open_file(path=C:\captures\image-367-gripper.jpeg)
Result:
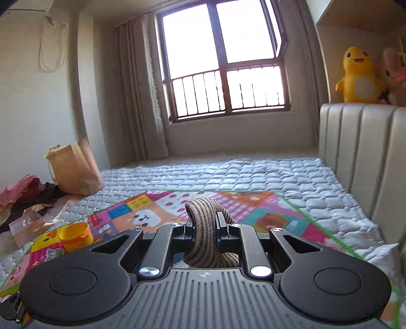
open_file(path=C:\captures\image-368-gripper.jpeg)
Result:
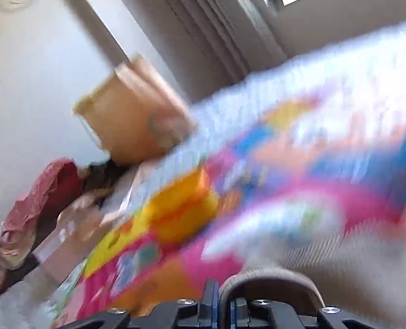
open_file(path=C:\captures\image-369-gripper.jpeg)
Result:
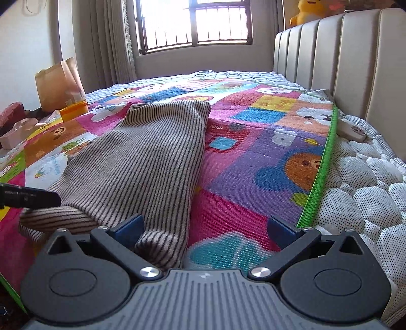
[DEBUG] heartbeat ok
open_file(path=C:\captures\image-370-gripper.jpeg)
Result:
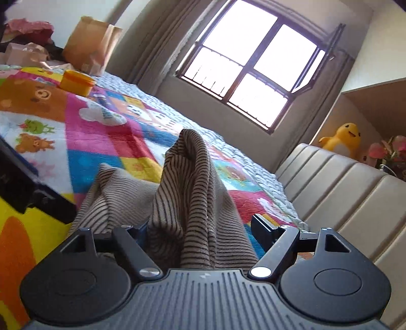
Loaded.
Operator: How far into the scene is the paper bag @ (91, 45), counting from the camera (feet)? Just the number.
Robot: 2.6
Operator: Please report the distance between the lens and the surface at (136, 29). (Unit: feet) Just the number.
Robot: 5.6
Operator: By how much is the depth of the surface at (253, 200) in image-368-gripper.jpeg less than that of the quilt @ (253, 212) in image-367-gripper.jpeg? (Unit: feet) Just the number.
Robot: 0.4
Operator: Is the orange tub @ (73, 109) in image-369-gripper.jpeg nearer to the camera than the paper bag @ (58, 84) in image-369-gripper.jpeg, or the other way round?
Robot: orange tub
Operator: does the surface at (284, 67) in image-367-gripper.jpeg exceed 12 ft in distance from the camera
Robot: No.
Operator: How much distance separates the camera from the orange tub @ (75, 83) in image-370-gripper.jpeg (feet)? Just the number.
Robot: 1.4
